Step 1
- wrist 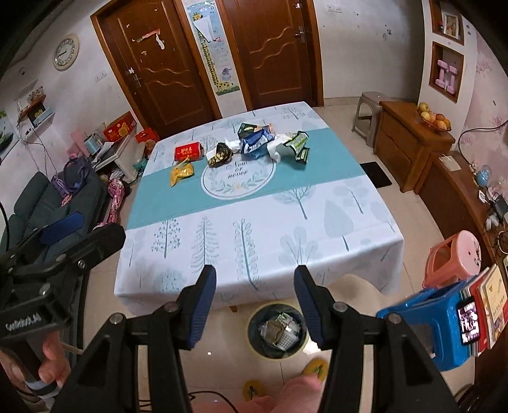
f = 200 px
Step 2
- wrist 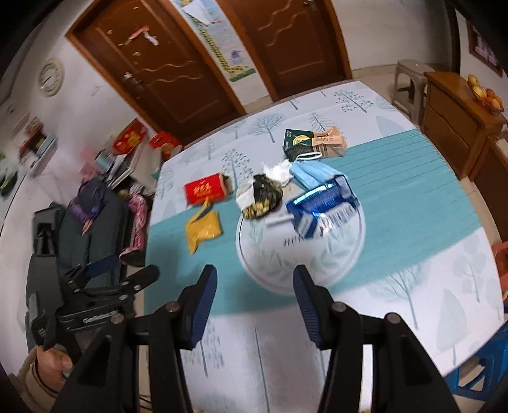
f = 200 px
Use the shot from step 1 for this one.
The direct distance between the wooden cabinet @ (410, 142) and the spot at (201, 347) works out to 5.6 ft.
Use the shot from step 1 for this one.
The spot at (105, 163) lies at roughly 4.8 ft from the camera.
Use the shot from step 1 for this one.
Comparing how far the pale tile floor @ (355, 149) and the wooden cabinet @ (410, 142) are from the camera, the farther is the pale tile floor.
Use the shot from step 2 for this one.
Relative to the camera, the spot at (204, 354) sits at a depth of 0.8 ft.
